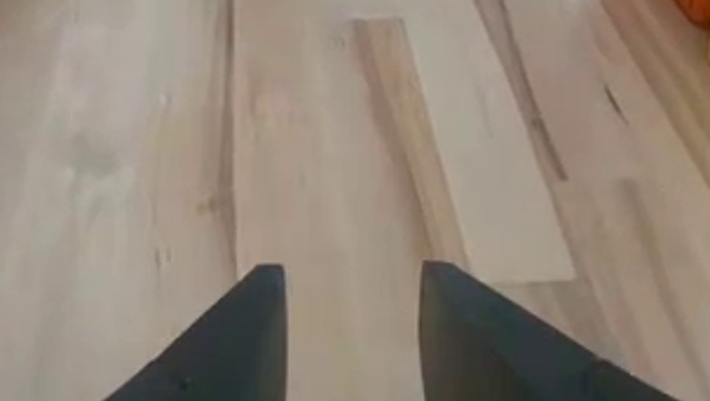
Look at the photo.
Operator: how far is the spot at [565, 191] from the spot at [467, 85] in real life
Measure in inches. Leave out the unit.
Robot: 3.0
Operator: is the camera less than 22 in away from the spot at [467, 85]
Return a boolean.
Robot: true
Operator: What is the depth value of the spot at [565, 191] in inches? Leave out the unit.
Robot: 13.3
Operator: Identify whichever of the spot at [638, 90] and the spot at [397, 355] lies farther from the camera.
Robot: spot at [638, 90]
